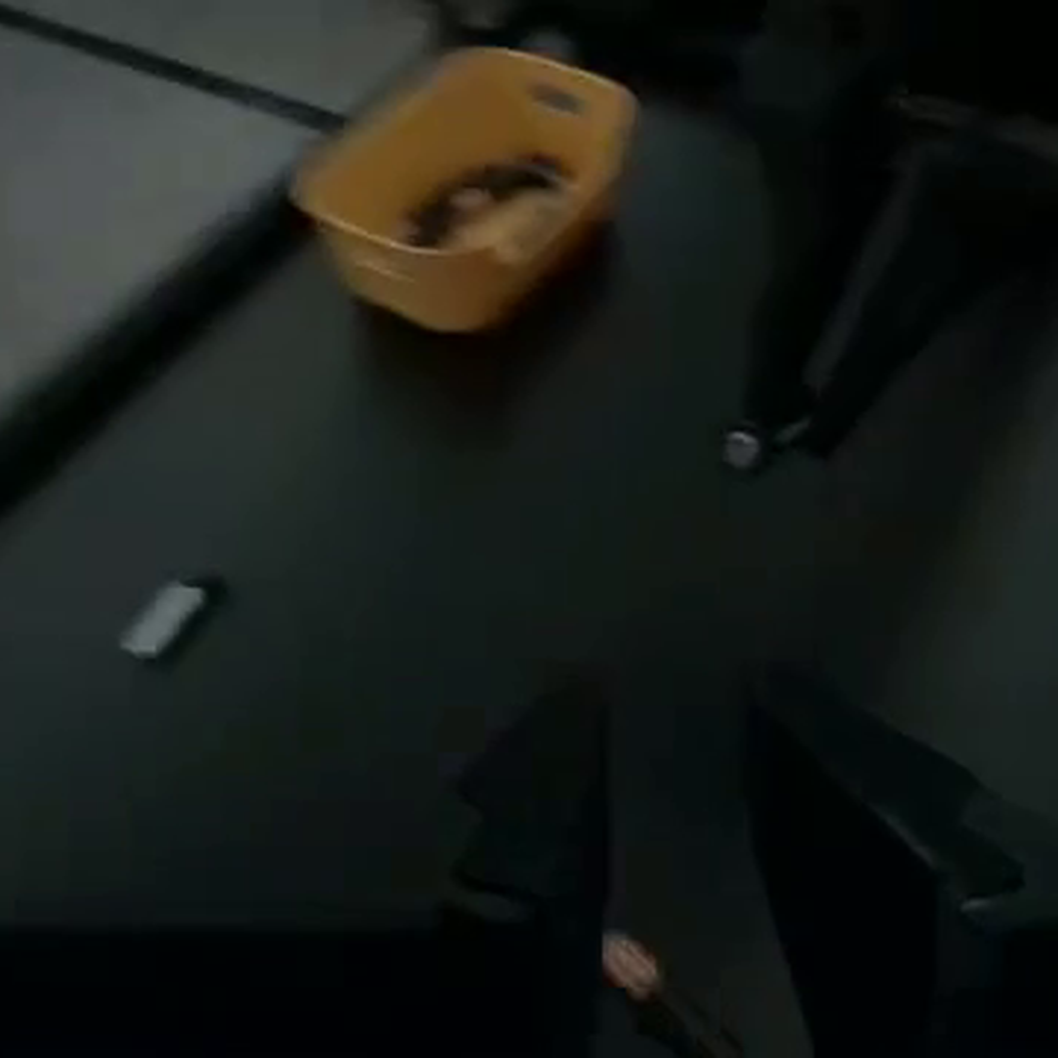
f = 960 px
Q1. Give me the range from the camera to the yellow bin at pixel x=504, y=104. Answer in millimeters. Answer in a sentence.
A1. The camera sees the yellow bin at pixel x=504, y=104 at a depth of 506 millimeters.

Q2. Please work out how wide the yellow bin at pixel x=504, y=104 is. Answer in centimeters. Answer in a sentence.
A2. To fit around the yellow bin at pixel x=504, y=104, the fingers should spread 16.4 centimeters.

